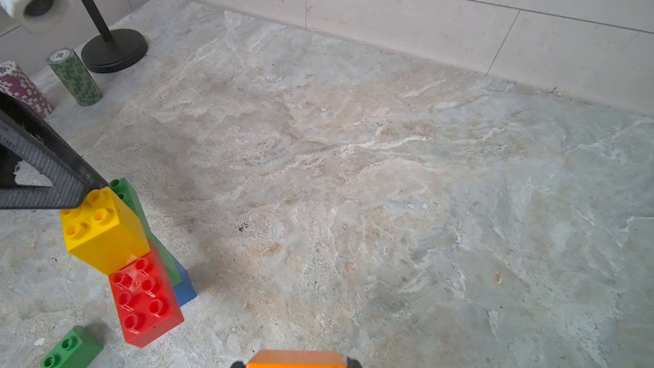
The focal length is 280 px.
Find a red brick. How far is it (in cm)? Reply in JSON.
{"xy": [144, 298], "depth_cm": 18.4}
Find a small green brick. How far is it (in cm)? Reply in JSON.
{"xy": [72, 351], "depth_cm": 23.9}
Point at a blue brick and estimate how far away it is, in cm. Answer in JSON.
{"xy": [185, 288], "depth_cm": 26.9}
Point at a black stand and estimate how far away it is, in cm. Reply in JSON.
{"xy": [113, 51], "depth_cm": 51.6}
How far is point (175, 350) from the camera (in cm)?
26.2
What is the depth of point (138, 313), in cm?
18.0
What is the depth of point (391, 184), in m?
0.34
